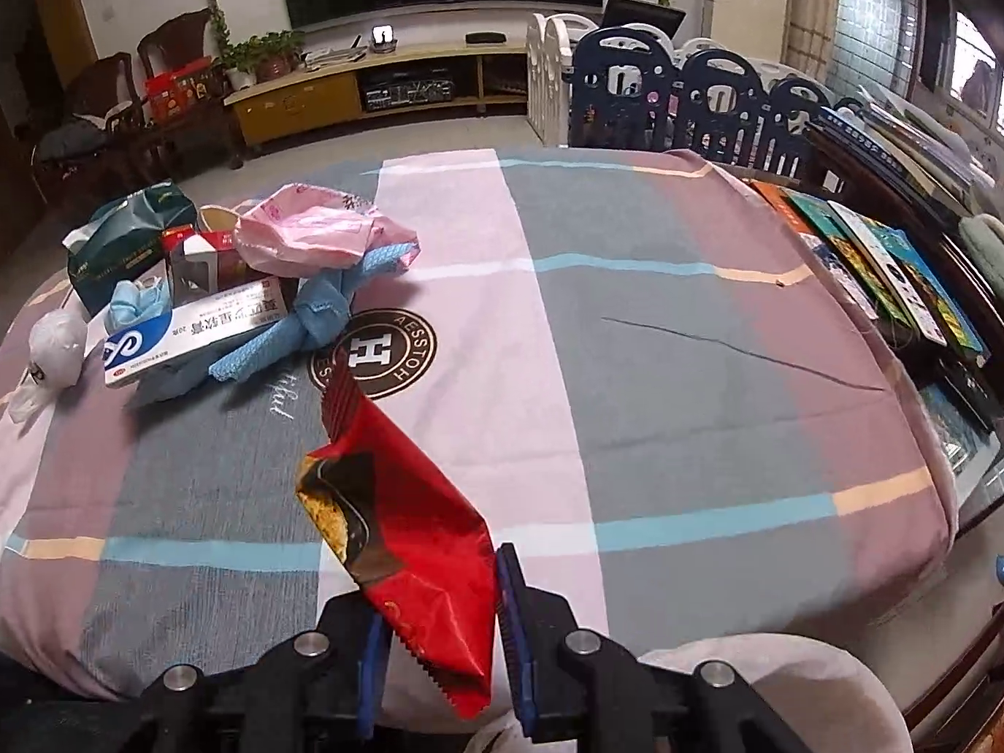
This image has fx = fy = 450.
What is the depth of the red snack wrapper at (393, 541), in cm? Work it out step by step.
Real size ~ 3.3 cm
Opposite edges: (351, 574), (458, 491)
Apparent size = sqrt((458 - 351)**2 + (574 - 491)**2) = 135 px
Depth = focal length * real size / apparent size = 450 * 3.3 / 135 = 11.0 cm
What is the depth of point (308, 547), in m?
0.21
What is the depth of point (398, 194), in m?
0.40
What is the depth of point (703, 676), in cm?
6.2
